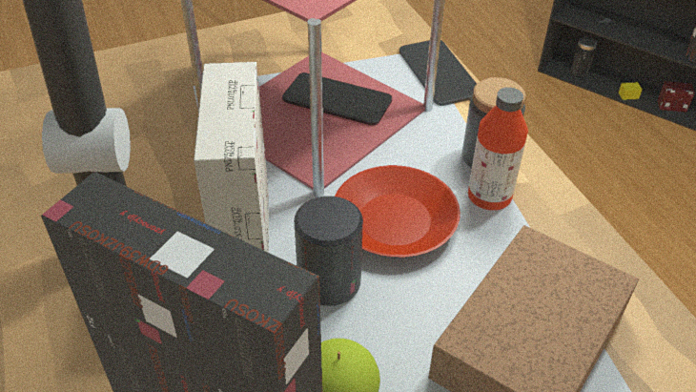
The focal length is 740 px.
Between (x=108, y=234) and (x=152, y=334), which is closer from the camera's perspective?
(x=108, y=234)

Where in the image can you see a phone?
[448,72]

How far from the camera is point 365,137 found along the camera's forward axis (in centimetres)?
104.7

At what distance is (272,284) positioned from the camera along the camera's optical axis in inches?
18.69

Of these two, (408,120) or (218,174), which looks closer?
(218,174)

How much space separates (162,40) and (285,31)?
20.4 cm

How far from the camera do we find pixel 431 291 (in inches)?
33.88

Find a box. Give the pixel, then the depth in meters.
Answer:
(532, 333), 0.746 meters

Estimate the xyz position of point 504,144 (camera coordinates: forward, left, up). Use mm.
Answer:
(877, -185, 61)

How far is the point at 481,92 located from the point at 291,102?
0.970ft

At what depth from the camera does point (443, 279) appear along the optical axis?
2.864ft

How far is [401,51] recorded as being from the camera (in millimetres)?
1195

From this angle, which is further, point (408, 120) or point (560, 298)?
point (408, 120)

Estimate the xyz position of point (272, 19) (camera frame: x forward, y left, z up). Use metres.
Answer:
(1.276, 0.130, 0.302)

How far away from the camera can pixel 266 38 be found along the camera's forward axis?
1234 millimetres

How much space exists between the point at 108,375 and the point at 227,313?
0.256 metres

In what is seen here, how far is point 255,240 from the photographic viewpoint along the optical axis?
0.788 metres

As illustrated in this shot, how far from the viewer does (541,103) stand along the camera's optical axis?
248.5cm

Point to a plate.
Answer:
(401, 209)

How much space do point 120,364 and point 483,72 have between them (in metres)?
2.167
